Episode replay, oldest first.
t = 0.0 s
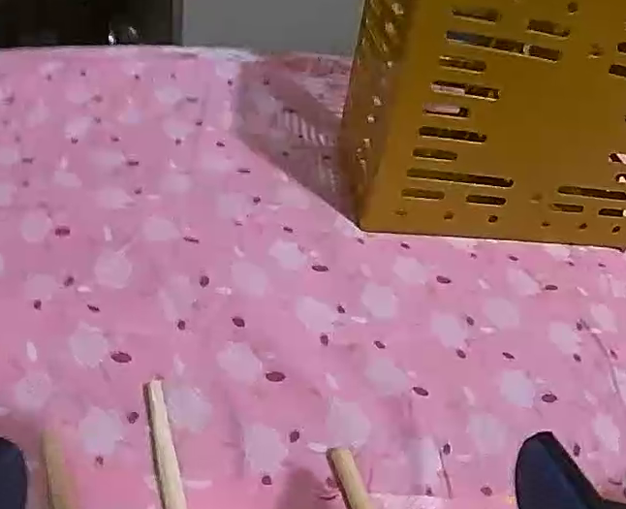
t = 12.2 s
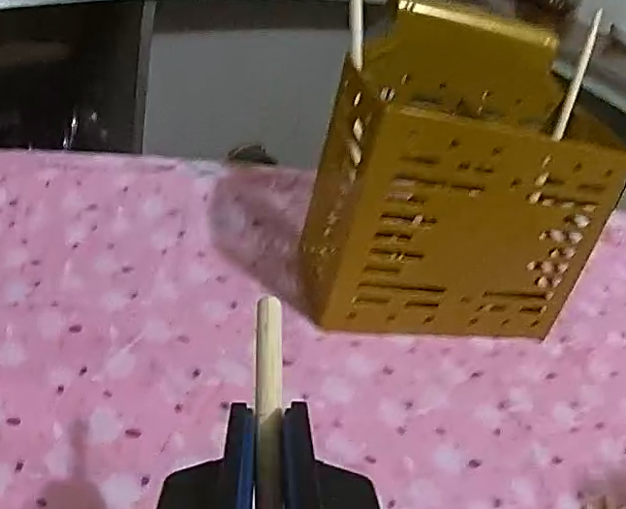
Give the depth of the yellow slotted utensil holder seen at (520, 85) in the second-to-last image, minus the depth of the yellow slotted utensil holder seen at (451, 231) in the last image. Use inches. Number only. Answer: -3.0
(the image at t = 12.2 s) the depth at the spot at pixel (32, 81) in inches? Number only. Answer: 36.5
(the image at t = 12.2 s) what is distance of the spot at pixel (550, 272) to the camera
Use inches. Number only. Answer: 12.8
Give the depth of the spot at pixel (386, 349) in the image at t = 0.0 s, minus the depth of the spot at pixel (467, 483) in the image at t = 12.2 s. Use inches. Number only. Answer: -1.5
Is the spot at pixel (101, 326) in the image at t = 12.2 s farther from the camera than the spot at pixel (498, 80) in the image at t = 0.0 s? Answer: yes
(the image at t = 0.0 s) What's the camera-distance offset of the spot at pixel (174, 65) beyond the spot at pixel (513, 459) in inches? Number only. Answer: 6.0
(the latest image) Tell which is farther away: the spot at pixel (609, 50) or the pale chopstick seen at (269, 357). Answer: spot at pixel (609, 50)
